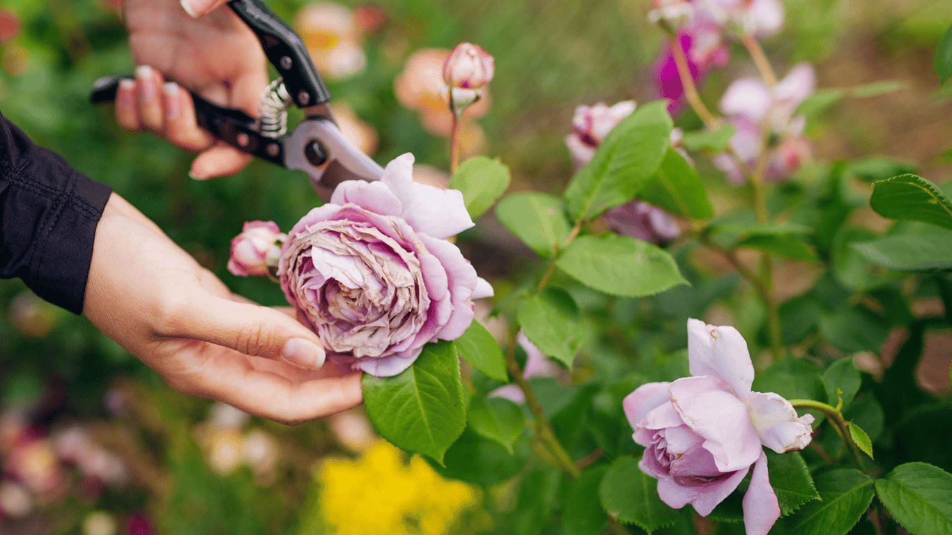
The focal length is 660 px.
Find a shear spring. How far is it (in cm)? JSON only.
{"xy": [274, 109], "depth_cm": 30.0}
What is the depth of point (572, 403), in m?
0.307
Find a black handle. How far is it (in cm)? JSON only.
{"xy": [211, 122], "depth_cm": 34.7}
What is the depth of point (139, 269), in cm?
25.7
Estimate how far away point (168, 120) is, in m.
0.339
